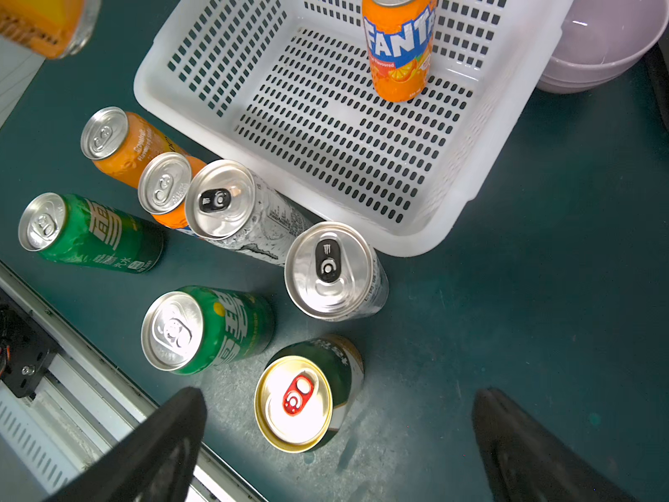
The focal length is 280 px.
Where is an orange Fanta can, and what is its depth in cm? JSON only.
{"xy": [398, 21], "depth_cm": 23.7}
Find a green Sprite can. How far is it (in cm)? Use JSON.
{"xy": [203, 326], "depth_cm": 21.0}
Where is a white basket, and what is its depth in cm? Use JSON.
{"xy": [254, 74], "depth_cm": 37.5}
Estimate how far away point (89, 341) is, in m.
0.365
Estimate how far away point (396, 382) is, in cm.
28.0
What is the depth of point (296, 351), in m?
0.195
